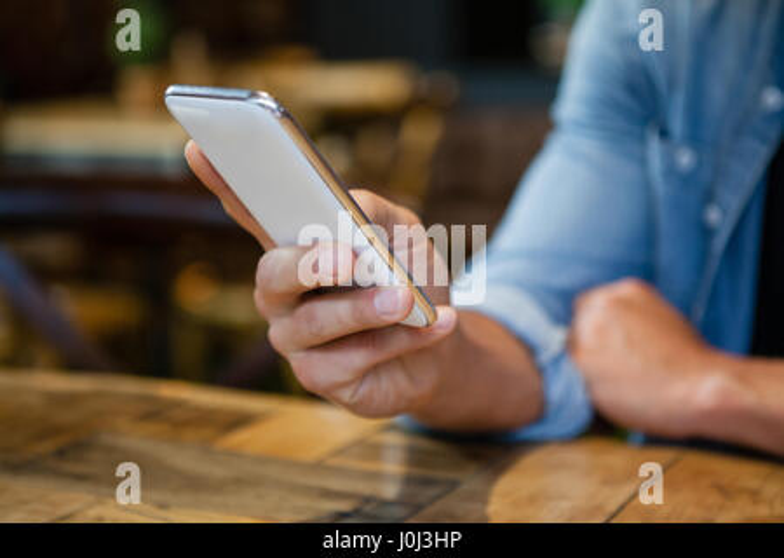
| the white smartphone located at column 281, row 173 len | 13.5 cm |
